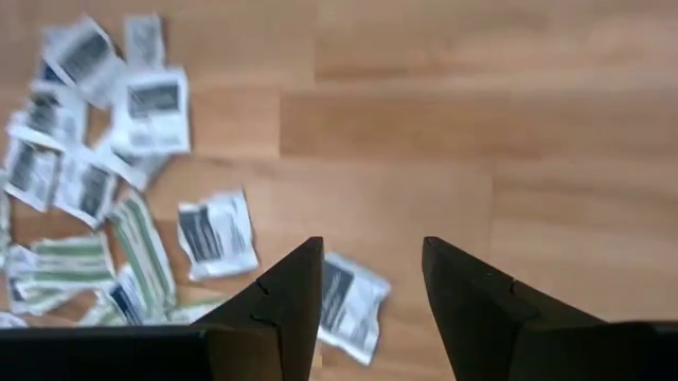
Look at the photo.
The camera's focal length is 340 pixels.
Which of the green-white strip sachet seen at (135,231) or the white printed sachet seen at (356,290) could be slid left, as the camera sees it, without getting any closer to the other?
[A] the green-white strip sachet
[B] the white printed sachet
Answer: A
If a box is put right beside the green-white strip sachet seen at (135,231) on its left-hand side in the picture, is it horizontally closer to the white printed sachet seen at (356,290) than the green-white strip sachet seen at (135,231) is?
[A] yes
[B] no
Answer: B
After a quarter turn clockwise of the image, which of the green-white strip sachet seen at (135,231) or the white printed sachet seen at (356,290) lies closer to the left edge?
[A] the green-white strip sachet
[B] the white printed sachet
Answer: B
